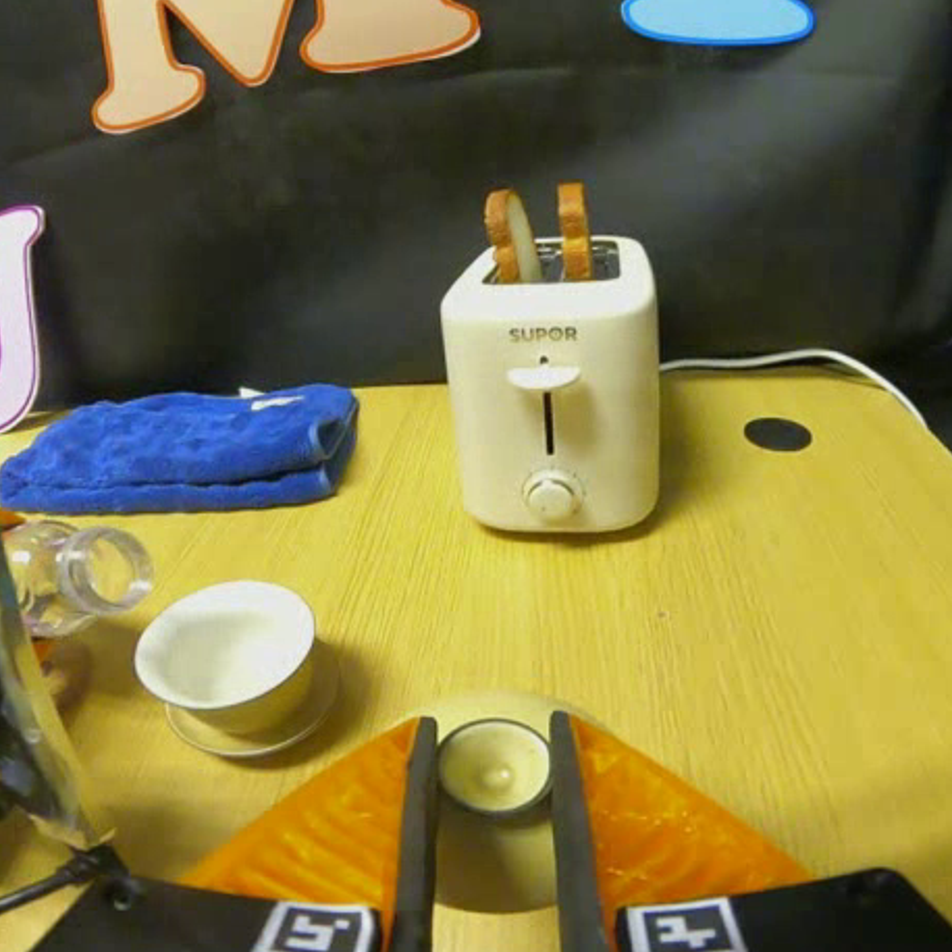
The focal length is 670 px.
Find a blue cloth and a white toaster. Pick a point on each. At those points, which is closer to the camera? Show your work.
Blue cloth: at (177, 452), depth ~ 52.3 cm
White toaster: at (547, 341), depth ~ 34.5 cm
Compare the depths: 34.5 < 52.3
Closer to the camera: white toaster
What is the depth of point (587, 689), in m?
0.30
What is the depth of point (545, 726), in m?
0.14
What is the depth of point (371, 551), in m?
0.42
